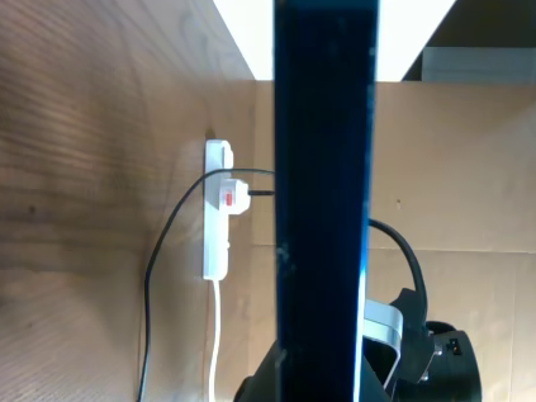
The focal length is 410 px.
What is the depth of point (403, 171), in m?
0.990
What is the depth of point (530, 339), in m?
0.996
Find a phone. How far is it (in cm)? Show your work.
Location: (322, 203)
Edge pixels: (275, 214), (368, 214)
Span in pixels = 368 - 275 = 93 px
Real span ≈ 1.2 cm
Depth = focal length * real span / span in pixels = 410 * 1.2 / 93 = 5.3 cm
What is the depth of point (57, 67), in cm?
25.9
